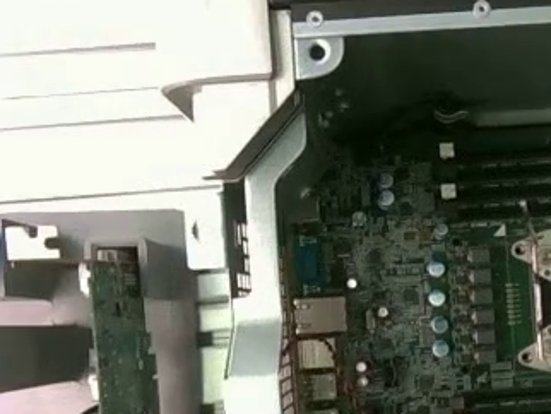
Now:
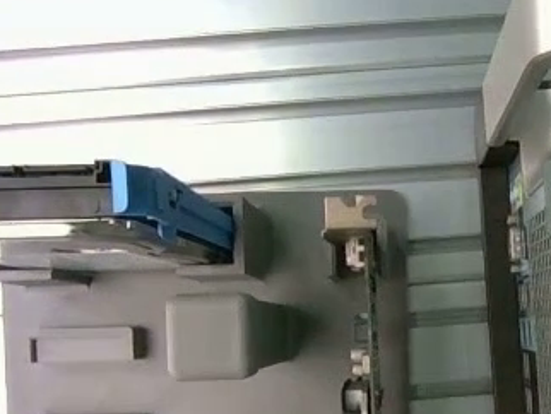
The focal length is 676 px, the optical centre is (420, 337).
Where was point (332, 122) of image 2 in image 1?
[120, 141]
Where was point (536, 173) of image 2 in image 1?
hidden
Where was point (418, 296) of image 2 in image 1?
[209, 315]
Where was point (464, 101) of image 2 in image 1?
hidden
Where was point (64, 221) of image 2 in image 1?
out of view
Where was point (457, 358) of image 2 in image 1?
hidden
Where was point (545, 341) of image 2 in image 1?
hidden
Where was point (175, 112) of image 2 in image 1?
out of view
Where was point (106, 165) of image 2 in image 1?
out of view
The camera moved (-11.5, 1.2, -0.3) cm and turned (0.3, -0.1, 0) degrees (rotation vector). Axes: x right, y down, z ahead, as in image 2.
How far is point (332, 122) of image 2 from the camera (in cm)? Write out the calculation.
In image 1: (120, 141)
Lens distortion: small
With the camera's turn undone = (120, 141) rotated by (-0.3, 0.1, 0) degrees = (122, 145)
Shift in x = 122 - 332 = -210 px
Pixels from centre = 122 - 420 = -298 px
Depth = (focal length × move right - pixels from centre × move ahead) / shift = (676 × (-11.5) - (-298) × (-0.3)) / (-210) = (-7774 - 89.4) / (-210) = -7863.4 / (-210) = 37.4 cm
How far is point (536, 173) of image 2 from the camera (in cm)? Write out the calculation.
In image 1: hidden, so can't triangulate
Estimated depth ≈ 29.8 cm
